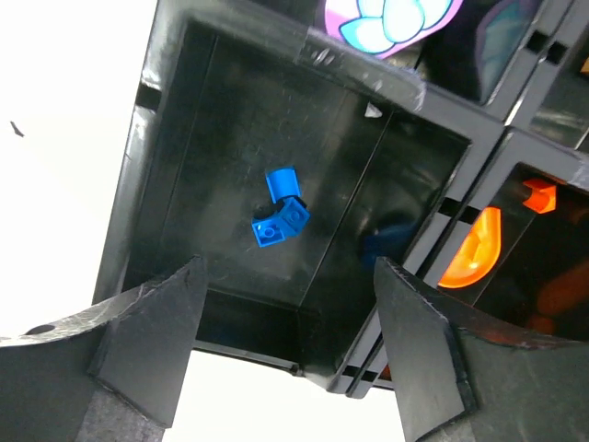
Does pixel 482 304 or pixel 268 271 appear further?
pixel 482 304

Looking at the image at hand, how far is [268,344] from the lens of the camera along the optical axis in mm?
214

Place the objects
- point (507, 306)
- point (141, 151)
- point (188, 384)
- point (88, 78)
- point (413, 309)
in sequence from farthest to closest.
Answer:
point (188, 384), point (507, 306), point (88, 78), point (141, 151), point (413, 309)

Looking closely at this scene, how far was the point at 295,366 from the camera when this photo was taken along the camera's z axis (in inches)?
8.32

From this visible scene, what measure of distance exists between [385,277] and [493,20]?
113 mm

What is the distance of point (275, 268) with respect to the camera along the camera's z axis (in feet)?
0.762

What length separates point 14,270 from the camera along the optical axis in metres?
0.213

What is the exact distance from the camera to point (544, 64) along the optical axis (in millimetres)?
125

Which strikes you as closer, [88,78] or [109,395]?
[109,395]

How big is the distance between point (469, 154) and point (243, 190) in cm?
12.3

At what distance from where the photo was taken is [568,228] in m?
0.214

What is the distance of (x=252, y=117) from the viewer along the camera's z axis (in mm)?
192

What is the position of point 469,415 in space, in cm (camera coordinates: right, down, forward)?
(3.1, 3.7, 6.7)

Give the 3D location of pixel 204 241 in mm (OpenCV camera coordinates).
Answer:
(-58, 14, 218)

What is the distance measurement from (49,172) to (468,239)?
0.241 metres

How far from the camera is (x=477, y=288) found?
255 millimetres

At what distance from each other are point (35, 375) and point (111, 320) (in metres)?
0.025
